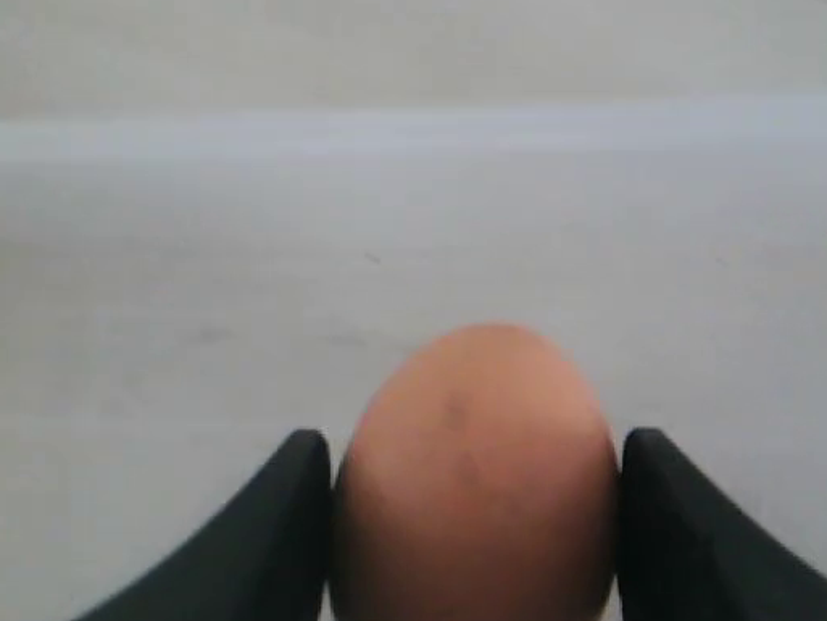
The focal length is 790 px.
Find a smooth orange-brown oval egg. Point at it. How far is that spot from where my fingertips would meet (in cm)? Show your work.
Where the fingertips would meet: pixel (478, 487), depth ~ 12.0 cm
Smooth orange-brown oval egg: pixel (471, 579), depth ~ 9.7 cm
Ahead = object depth - fingertip depth = 9.7 - 12.0 = -2.3 cm
Right of the fingertips ~ -0.1 cm
Down from the fingertips ~ 0.5 cm
Distance = sqrt(ahead**2 + right**2 + down**2) = sqrt((-2.3)**2 + (-0.1)**2 + 0.5**2) = 2.4 cm
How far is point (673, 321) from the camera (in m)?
0.171
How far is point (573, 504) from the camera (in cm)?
10.2
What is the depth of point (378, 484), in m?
0.103
